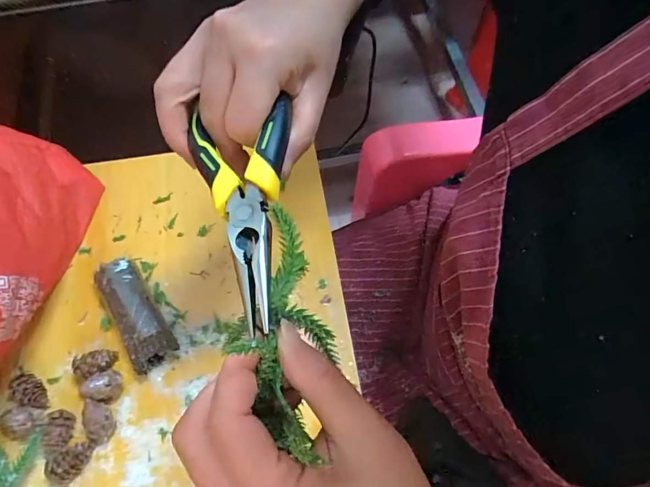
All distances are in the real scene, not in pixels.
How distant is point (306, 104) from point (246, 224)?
8.5 centimetres

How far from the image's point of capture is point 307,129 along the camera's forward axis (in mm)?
231

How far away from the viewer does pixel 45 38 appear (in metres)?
0.586

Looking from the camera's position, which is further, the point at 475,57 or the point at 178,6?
the point at 475,57

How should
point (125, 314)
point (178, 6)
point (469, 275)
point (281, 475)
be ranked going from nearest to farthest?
1. point (281, 475)
2. point (469, 275)
3. point (125, 314)
4. point (178, 6)

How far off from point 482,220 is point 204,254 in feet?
0.914

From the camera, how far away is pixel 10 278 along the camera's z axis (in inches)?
12.93

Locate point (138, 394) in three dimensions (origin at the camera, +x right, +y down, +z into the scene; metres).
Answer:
(-0.162, 0.131, 0.371)

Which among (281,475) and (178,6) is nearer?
(281,475)

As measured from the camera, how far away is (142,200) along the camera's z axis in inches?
18.09

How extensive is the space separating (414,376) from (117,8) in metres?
0.583

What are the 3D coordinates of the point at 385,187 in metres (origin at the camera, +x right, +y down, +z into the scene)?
(0.075, -0.069, 0.531)

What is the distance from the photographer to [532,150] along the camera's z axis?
23.1 centimetres

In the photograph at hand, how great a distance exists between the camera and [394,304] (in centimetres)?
46.7

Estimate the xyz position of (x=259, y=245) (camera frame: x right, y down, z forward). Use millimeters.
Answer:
(-28, 1, 183)

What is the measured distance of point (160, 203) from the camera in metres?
0.457

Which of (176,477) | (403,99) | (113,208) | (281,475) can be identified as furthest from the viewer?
(403,99)

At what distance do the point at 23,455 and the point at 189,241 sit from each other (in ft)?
0.724

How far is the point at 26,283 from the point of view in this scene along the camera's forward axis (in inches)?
13.74

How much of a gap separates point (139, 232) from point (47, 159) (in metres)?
0.113

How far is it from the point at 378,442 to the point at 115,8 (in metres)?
0.617

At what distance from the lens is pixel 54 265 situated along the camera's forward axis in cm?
38.2

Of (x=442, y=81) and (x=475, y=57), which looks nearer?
(x=475, y=57)
